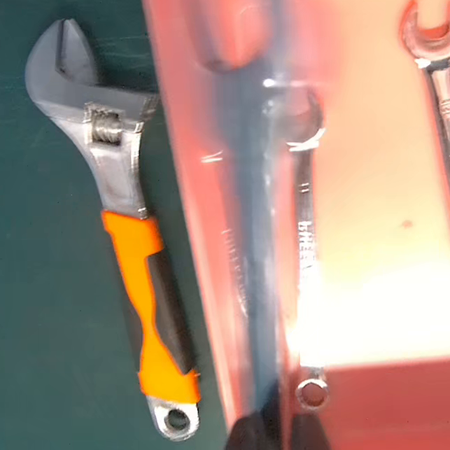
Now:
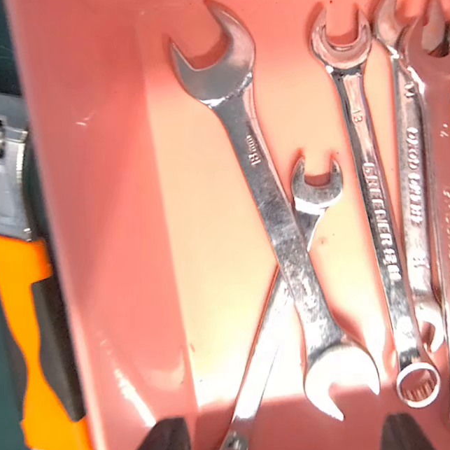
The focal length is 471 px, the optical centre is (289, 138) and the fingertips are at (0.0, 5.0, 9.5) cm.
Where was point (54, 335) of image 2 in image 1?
[167, 301]
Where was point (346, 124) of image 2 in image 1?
[435, 115]
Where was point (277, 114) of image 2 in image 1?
[366, 105]
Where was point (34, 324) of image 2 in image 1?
[149, 291]
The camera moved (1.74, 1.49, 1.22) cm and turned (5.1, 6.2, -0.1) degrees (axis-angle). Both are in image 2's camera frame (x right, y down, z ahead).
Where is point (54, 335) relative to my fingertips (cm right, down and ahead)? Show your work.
In image 1: (167, 301)
Lens distortion: small
With the camera's turn undone = (167, 301) rotated by (-5.1, -6.2, 0.1) degrees = (105, 356)
Disparity in x = 105 - 54 = 51 px
Pixels from centre = 105 - 289 = -184 px
Depth = (focal length * move right - pixels from centre * move ahead) / disparity = (471 * 1.74 - (-184) * 1.22) / 51 = (819.54 - (-224.48)) / 51 = 1044.02 / 51 = 20.5 cm
Right of the camera ≈ -10.2 cm
Down from the camera ≈ 8.0 cm
Offset = (right, down, depth) - fingertips = (-10.2, 8.0, 20.5) - (0.0, 5.0, 9.5) = (-10.2, 3.0, 11.0) cm
Between the fingers? no
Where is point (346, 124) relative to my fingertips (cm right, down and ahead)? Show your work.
In image 1: (435, 115)
Lens distortion: small
With the camera's turn undone = (435, 115) rotated by (-5.1, -6.2, 0.1) degrees = (381, 157)
Disparity in x = 381 - 346 = 35 px
Pixels from centre = 381 - 289 = 92 px
Depth = (focal length * move right - pixels from centre * move ahead) / disparity = (471 * 1.74 - 92 * 1.22) / 35 = (819.54 - 112.24) / 35 = 707.3 / 35 = 20.2 cm
Right of the camera = (x - centre x) * depth / focal length = (346 - 289) * 20.2 / 471 = 2.4 cm
Down from the camera = (y - centre y) * depth / focal length = (124 - 138) * 20.2 / 471 = -0.6 cm
Offset = (right, down, depth) - fingertips = (2.4, -0.6, 20.2) - (0.0, 5.0, 9.5) = (2.4, -5.6, 10.7) cm
Between the fingers? no
